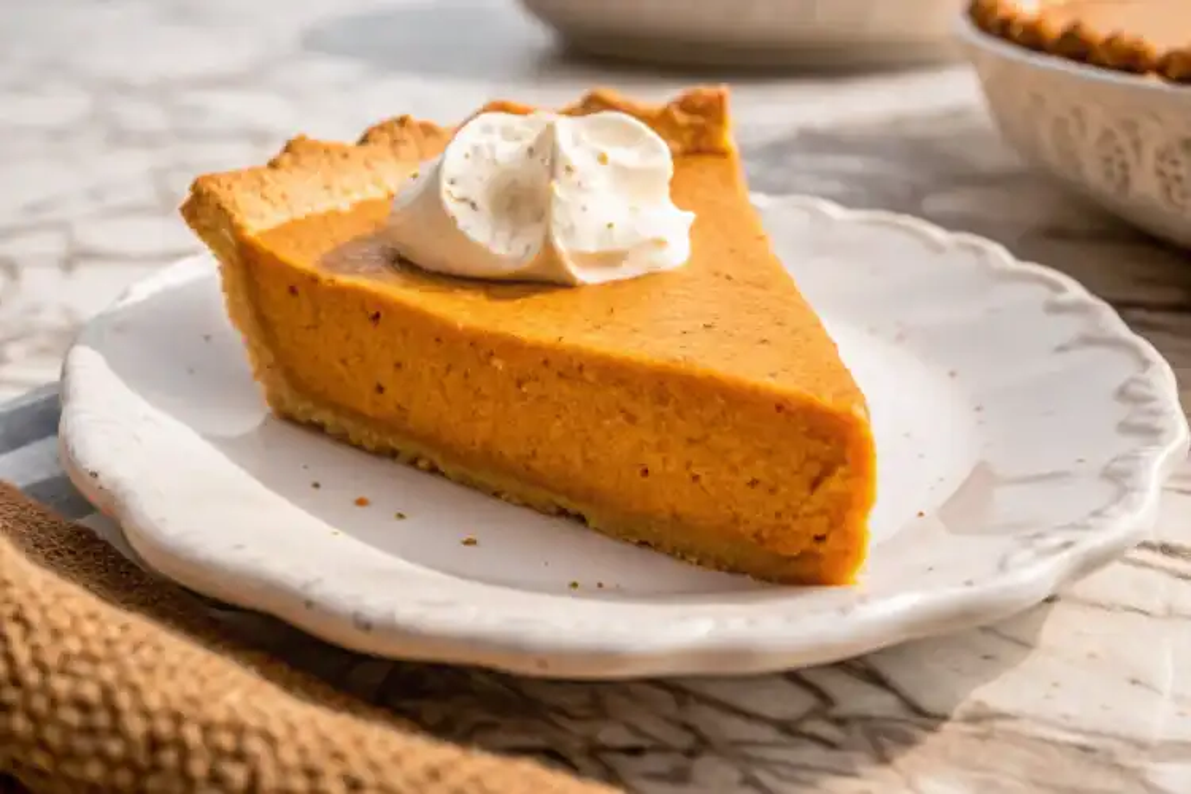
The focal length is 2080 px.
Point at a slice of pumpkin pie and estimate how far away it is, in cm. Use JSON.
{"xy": [555, 327], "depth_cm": 31.0}
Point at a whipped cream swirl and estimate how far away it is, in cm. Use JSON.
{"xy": [545, 204], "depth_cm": 32.4}
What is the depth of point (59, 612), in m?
0.247
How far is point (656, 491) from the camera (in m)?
0.302
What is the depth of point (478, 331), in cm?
31.2
